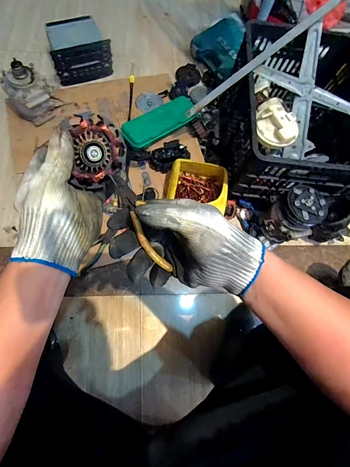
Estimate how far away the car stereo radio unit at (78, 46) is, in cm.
98.9
